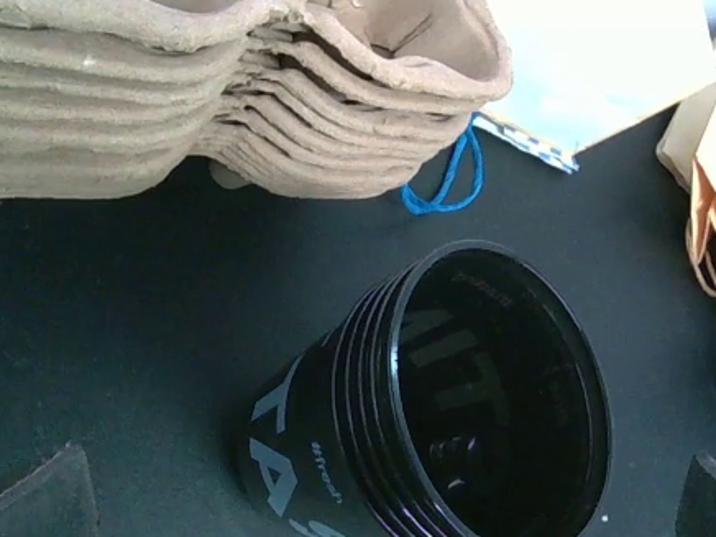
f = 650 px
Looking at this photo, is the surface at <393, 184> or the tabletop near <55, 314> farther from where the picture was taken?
the surface at <393, 184>

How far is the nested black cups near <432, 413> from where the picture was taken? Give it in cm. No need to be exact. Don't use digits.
twenty-four centimetres

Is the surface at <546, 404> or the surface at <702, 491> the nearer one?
the surface at <702, 491>

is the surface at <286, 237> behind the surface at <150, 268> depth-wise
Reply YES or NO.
YES

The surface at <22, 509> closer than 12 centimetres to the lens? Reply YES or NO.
YES

